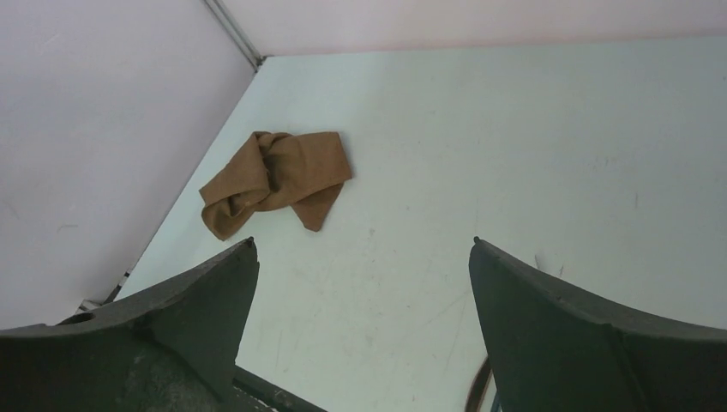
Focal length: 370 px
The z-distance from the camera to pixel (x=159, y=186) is 34.7 in.
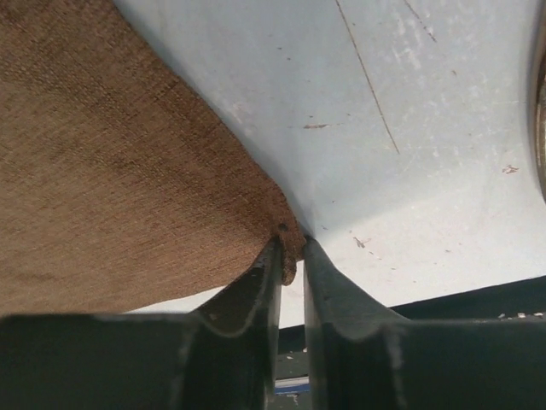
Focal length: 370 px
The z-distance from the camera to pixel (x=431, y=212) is 5.1 in.
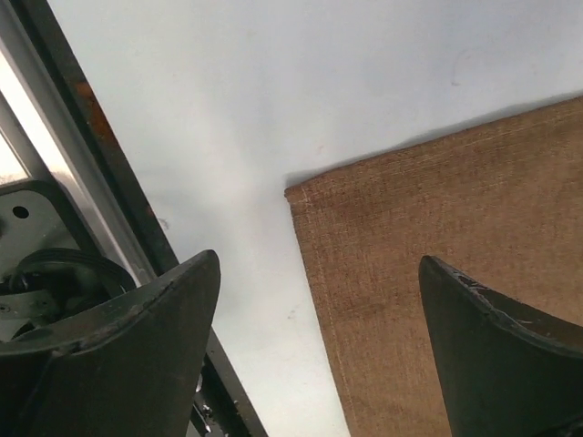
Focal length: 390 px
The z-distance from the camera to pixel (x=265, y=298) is 8.8 in.
